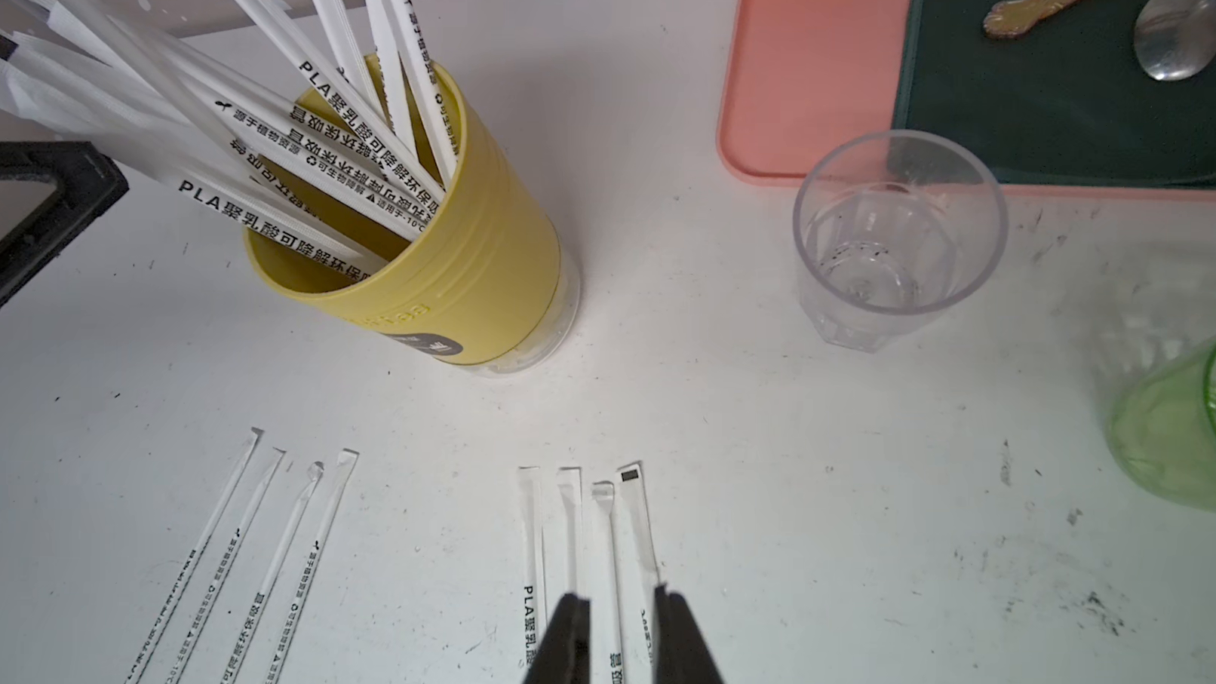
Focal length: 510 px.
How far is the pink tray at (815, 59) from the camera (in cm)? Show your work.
Real size ≈ 11.4 cm
Edge pixels: (736, 29), (901, 55)
Apparent size = √((901 - 736)² + (55 - 29)²) = 167 px
Depth = focal length · real size / apparent size = 510 · 11.4 / 167 = 34.8 cm
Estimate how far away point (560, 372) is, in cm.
33.9
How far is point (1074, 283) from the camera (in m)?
0.274
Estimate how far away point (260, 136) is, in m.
0.226
